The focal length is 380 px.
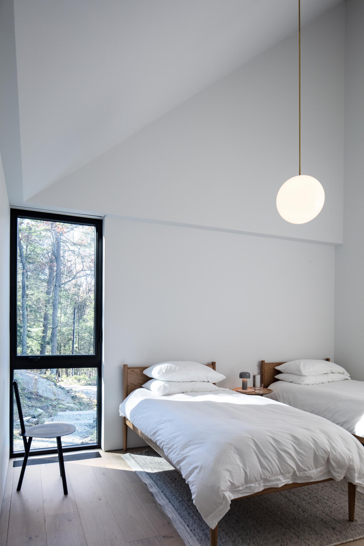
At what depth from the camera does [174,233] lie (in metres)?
3.86

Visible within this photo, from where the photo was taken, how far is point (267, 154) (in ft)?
14.1

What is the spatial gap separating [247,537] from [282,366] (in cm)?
224

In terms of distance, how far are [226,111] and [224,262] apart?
161 centimetres

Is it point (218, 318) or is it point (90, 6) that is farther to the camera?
point (218, 318)

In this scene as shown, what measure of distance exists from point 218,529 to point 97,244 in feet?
8.33

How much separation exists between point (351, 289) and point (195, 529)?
3.32 m

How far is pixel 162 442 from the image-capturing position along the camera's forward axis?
91.5 inches

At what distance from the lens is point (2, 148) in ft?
6.89

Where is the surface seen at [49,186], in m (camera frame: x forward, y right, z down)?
(3.29, -1.15, -0.75)

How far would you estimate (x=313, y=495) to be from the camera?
2.68 metres

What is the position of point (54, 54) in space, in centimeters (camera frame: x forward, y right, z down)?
(156, -52, -90)

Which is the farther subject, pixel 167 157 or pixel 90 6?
pixel 167 157

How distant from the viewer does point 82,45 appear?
1664 mm

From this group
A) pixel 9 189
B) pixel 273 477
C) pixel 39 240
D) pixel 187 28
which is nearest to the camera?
pixel 273 477

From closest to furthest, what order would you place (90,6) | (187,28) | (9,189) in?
(90,6) < (187,28) < (9,189)

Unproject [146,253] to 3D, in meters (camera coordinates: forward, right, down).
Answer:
(3.73, -0.34, -0.19)

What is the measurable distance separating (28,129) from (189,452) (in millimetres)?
1900

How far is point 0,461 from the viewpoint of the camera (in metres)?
2.46

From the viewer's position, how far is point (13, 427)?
10.9ft

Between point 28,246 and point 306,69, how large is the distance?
3771 millimetres

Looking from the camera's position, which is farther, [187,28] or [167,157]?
[167,157]

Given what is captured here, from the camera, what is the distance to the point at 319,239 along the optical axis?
15.0 ft
